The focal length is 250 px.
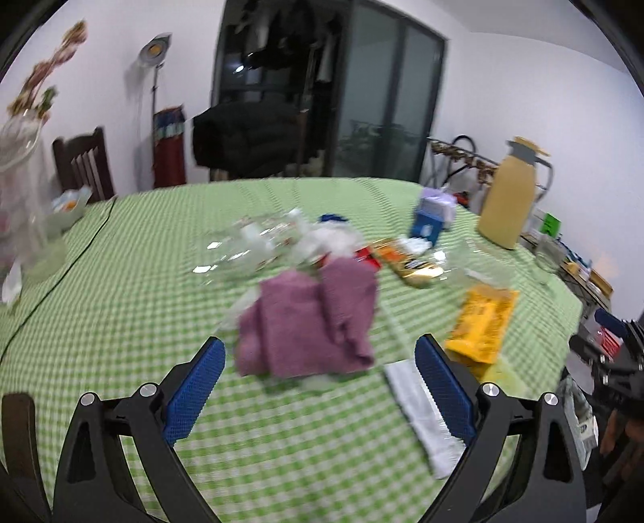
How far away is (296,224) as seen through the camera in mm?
349

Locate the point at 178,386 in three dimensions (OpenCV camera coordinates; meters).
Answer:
(-0.047, 0.039, 0.068)

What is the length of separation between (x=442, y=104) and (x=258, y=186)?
2729 millimetres

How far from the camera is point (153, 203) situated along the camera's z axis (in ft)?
1.572

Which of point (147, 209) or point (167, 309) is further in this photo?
point (147, 209)

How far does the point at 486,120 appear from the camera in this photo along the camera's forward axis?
6.284 ft

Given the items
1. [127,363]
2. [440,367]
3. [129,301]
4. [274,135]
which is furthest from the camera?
[274,135]

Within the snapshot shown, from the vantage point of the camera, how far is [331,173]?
2237 millimetres

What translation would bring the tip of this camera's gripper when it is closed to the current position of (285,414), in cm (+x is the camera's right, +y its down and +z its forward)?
(-2.7, 8.4, 4.7)

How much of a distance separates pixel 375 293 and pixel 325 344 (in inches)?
3.05

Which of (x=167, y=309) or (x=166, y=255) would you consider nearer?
(x=167, y=309)

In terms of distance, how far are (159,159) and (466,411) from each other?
1761 mm

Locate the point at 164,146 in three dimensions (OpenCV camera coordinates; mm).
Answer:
(-960, -776, 1189)

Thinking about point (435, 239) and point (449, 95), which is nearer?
point (435, 239)

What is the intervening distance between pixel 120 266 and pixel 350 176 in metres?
2.357

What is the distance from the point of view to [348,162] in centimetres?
225.0

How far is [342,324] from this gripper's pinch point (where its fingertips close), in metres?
0.088

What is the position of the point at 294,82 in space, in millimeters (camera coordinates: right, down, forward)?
(-339, -2670, 2768)

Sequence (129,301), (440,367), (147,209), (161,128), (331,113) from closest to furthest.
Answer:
(440,367)
(129,301)
(147,209)
(161,128)
(331,113)

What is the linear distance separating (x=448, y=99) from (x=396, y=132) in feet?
2.886

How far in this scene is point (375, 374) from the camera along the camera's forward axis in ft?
0.722

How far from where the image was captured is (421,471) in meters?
0.138

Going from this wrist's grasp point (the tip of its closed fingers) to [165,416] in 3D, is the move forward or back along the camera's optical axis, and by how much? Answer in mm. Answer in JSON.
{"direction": "back", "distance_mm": 75}

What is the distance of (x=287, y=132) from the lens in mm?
997

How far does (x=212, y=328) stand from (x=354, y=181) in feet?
2.230

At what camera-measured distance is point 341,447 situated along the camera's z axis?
0.158 metres

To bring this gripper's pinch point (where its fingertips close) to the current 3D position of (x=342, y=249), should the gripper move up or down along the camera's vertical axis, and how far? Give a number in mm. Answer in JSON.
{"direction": "up", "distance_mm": 63}
